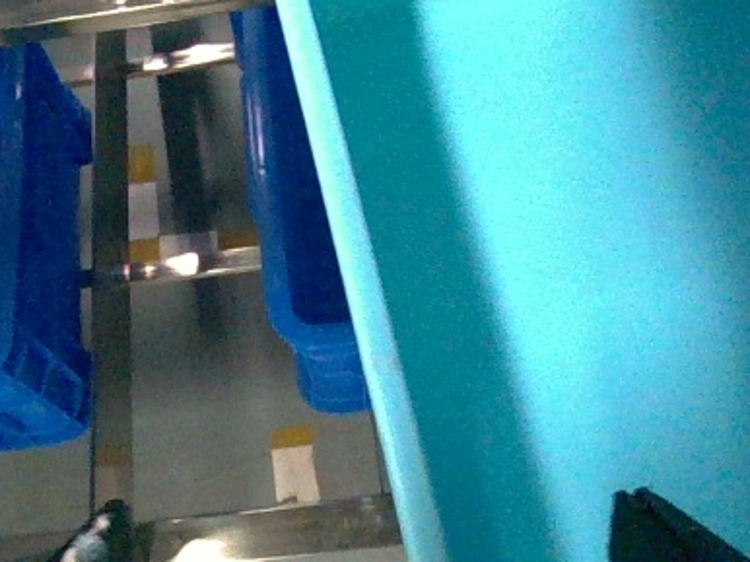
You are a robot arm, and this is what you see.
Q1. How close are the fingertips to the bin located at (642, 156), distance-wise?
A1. 14.0 cm

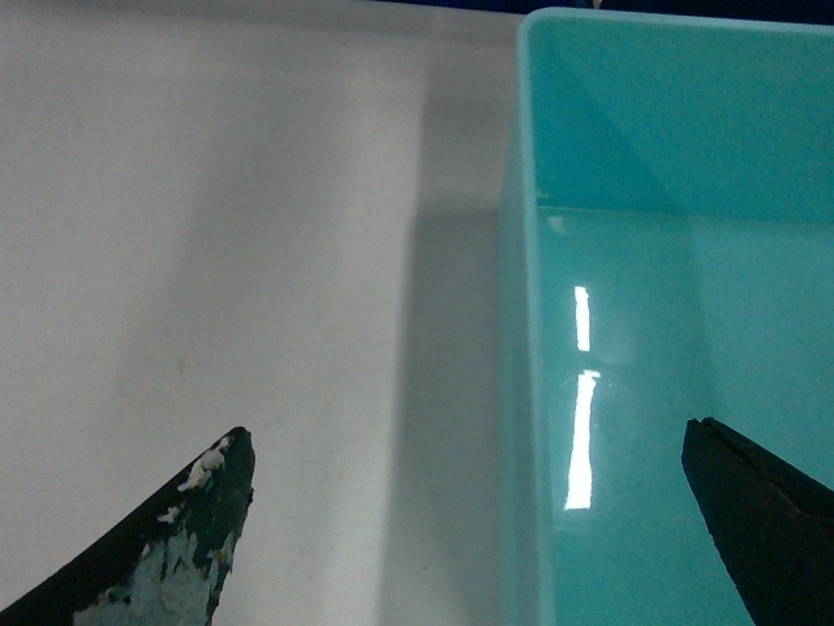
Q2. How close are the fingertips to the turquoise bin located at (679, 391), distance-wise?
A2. 16.5 cm

